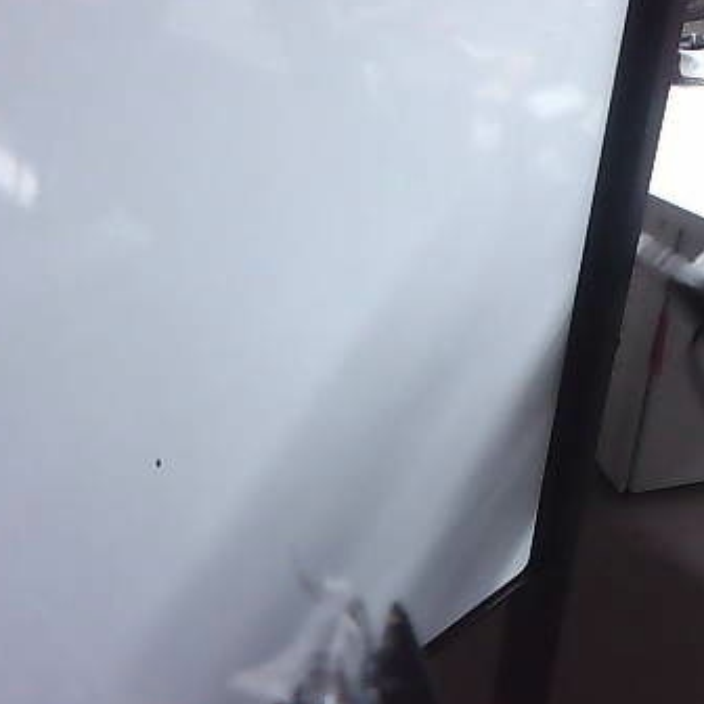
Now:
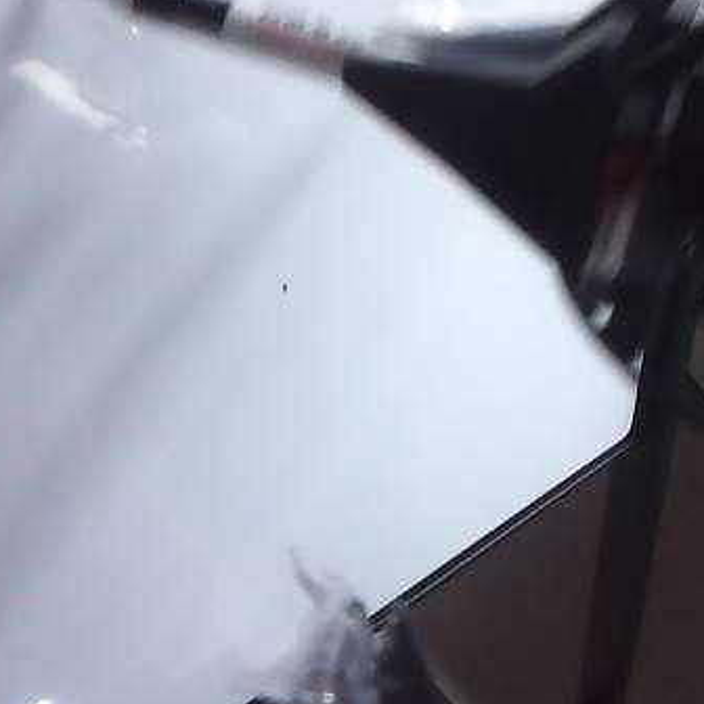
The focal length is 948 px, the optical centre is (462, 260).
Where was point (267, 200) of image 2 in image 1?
[148, 375]
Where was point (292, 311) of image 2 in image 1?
[171, 482]
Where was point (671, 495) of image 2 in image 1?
[575, 592]
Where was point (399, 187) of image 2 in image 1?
[291, 351]
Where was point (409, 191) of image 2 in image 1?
[301, 355]
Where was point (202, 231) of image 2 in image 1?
[75, 412]
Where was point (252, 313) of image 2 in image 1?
[127, 488]
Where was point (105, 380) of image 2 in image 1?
out of view
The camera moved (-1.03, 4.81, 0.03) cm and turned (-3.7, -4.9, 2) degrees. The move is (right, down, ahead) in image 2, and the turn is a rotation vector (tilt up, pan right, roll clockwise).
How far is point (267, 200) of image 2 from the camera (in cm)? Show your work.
Same point in image 1: (148, 375)
Lens distortion: small
Without the rotation = (148, 375) rotated by (3.7, 4.9, -2) degrees = (240, 320)
Disparity in y = 320 − 200 = 120 px
Pixels from centre = 320 − 260 = 60 px
Depth = (focal length × move down − pixels from centre × move ahead) ÷ disparity = (948 × 4.81 − 60 × 0.03) ÷ 120 = (4559.88 − 1.8) ÷ 120 = 4558.08 ÷ 120 = 38.0 cm
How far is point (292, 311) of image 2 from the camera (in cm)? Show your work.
Same point in image 1: (171, 482)
Lens distortion: small
Without the rotation = (171, 482) rotated by (3.7, 4.9, -2) degrees = (267, 422)
Disparity in y = 422 − 311 = 111 px
Pixels from centre = 422 − 260 = 162 px
Depth = (focal length × move down − pixels from centre × move ahead) ÷ disparity = (948 × 4.81 − 162 × 0.03) ÷ 111 = (4559.88 − 4.86) ÷ 111 = 4555.02 ÷ 111 = 41.0 cm
